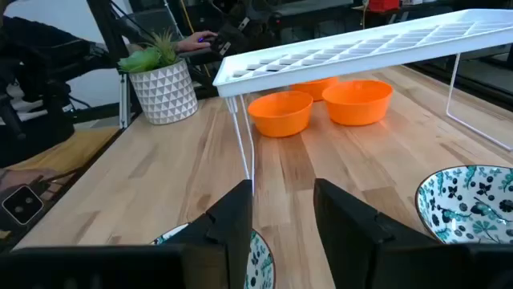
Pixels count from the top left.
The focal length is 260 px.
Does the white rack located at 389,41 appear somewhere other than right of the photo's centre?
no
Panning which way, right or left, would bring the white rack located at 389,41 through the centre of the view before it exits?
right
